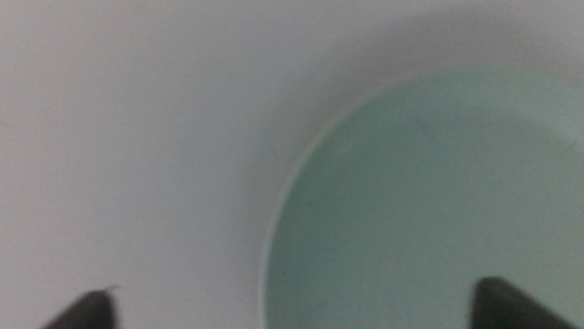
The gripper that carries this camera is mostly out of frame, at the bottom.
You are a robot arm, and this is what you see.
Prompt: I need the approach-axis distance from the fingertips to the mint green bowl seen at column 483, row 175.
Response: About 15 centimetres.

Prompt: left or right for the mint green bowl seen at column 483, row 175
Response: Right.

